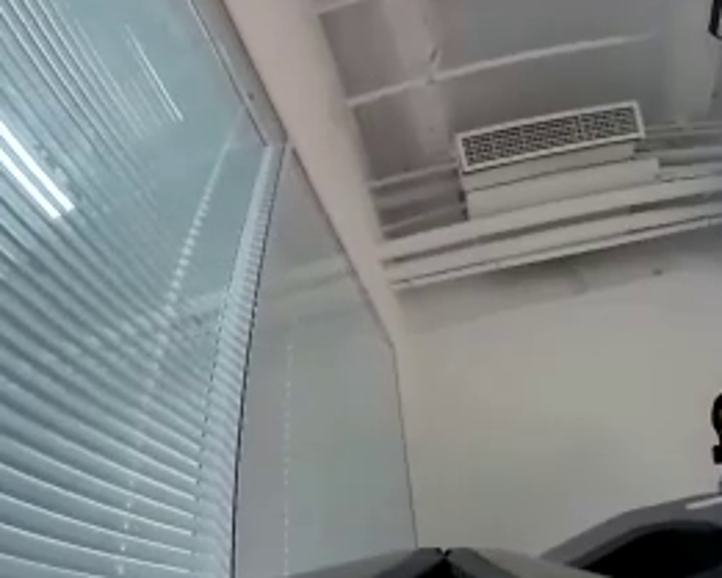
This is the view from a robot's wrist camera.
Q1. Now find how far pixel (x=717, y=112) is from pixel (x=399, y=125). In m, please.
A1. The distance is about 1.92 meters.

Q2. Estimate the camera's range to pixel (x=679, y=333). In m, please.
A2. Estimated at 1.79 meters.

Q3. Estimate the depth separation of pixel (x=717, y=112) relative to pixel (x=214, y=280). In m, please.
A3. Pixel (x=717, y=112) sits 1.18 meters further back.

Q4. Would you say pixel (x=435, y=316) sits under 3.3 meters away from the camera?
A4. Yes.

